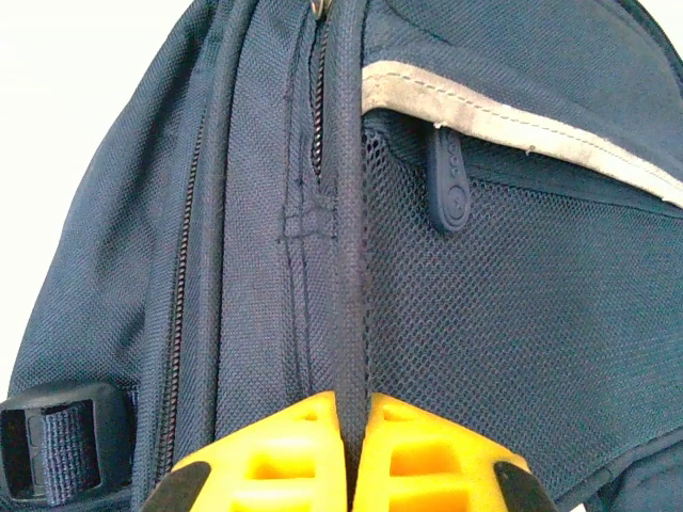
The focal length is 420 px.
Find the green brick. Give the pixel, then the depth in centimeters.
Can't see any green brick.

Find the distance between the strap buckle near (59, 443) and the camera.
About 11 cm.

What distance is the spot at (507, 367) from the camera at?
About 12 cm.

What is the distance between the camera and the spot at (221, 243)?
About 11 cm.

